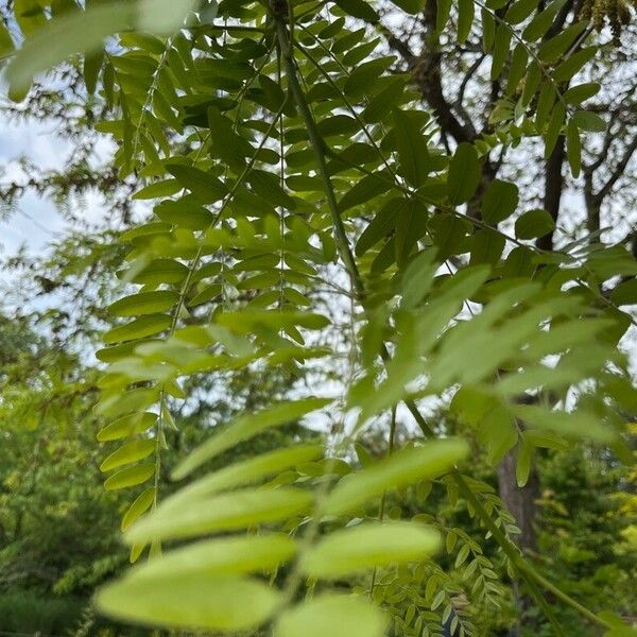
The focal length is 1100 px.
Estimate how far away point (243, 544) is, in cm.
16.8
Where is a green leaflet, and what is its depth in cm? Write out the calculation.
Position in the image: (222, 514)
Edges: (128, 531), (311, 497)
Size in pixels = √((311 - 128)² + (531 - 497)²) = 186 px
Physical size ≈ 3.0 cm
Distance = focal length × physical size / size in pixels = 1100 × 3.0 / 186 = 17.7 cm
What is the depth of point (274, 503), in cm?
18.6
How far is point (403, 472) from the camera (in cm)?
18.5
